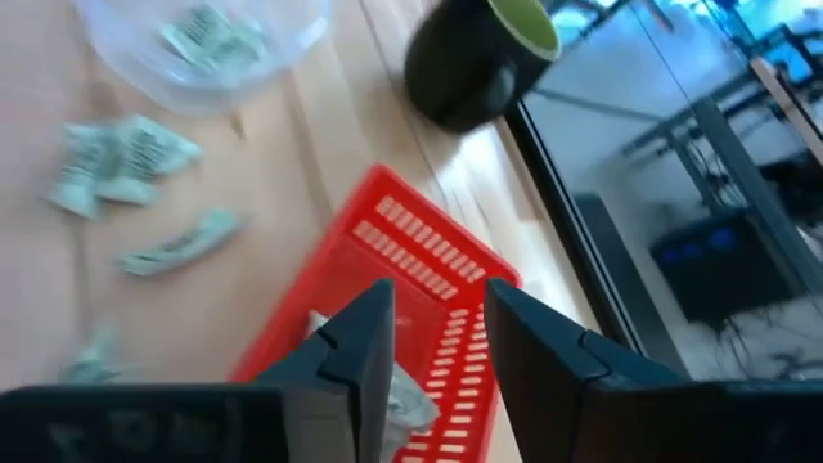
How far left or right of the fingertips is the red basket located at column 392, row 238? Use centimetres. 2.1 cm to the left, roughly.
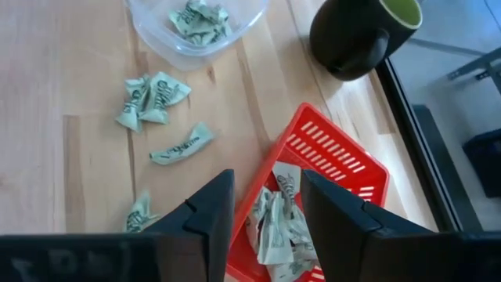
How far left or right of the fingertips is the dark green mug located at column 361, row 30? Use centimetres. 11.0 cm to the right, roughly.
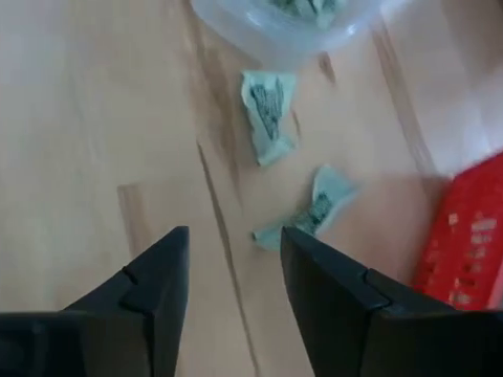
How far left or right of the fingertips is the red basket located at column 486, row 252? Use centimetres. 10.3 cm to the right, roughly.
